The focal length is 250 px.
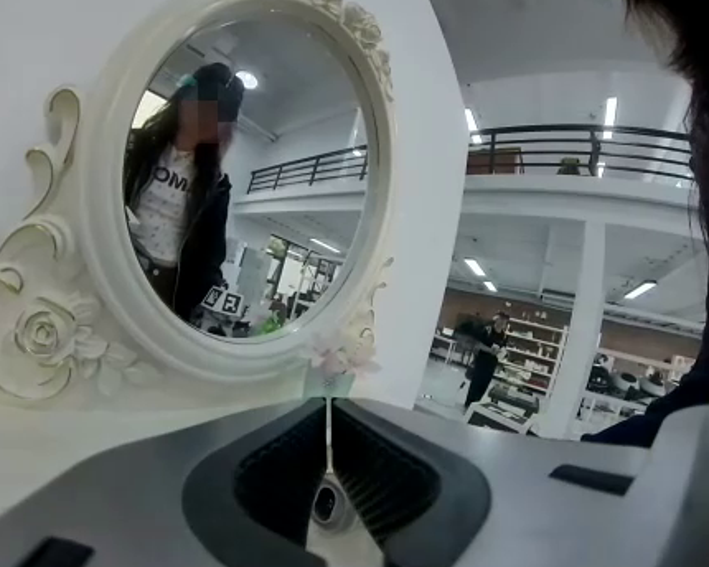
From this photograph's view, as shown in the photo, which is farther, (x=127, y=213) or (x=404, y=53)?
(x=404, y=53)

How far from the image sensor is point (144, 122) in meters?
0.182

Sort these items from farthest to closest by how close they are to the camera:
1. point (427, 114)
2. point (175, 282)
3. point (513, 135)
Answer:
point (513, 135) > point (427, 114) > point (175, 282)

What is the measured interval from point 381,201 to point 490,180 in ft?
9.280

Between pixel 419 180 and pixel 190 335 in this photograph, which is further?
pixel 419 180

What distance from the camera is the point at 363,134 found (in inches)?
20.14

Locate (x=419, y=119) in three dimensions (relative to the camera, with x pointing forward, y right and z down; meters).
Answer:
(0.609, 0.187, -0.455)

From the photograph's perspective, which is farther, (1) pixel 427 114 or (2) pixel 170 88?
(1) pixel 427 114

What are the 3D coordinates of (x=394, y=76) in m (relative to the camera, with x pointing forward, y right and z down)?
(0.475, 0.101, -0.480)

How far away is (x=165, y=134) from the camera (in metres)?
0.211

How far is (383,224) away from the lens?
20.62 inches

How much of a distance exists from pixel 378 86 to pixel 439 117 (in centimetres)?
43.8

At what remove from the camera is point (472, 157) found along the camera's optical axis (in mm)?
2996

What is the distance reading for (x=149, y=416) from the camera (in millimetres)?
224

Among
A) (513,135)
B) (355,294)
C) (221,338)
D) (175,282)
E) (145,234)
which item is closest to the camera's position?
(145,234)

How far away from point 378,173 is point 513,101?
5027mm

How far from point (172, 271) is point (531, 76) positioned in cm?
524.1

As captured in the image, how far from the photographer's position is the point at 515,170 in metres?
2.702

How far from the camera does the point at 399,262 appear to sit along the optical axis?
634 millimetres

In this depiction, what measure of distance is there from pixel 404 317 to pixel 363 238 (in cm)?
31.0

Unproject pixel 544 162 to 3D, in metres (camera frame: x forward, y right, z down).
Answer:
(2.606, 2.476, -1.531)

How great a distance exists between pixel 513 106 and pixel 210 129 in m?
5.407

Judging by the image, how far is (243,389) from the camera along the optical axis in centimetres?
33.2
